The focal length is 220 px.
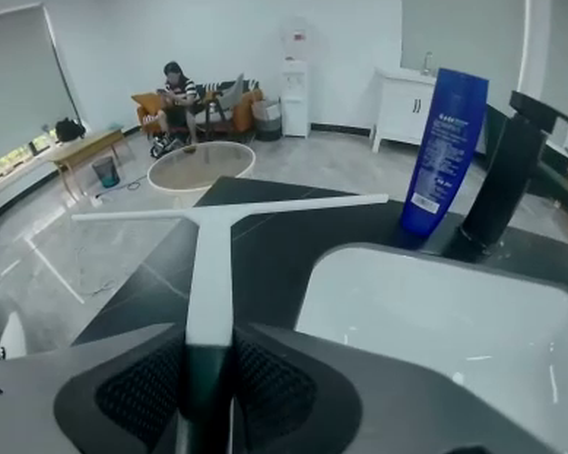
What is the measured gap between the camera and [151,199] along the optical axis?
1554 mm

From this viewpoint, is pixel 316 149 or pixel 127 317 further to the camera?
pixel 316 149

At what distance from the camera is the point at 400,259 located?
9.87 inches

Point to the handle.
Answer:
[209,259]

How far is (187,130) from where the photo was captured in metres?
2.26

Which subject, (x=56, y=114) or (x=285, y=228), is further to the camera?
(x=56, y=114)

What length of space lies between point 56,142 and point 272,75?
3162 millimetres

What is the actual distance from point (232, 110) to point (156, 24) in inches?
75.19

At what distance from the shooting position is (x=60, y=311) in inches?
30.79

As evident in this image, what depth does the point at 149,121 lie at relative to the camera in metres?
2.34

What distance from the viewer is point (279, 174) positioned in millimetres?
1872

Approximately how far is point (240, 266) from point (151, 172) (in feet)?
3.62

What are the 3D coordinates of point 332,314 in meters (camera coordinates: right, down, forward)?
(0.047, 0.080, 0.205)

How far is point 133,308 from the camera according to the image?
0.585 feet

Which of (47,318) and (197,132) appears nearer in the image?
(47,318)

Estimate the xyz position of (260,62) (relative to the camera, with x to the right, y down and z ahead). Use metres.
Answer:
(-0.166, -1.955, 2.250)

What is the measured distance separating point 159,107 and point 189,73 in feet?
2.25

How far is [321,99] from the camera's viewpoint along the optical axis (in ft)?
7.92
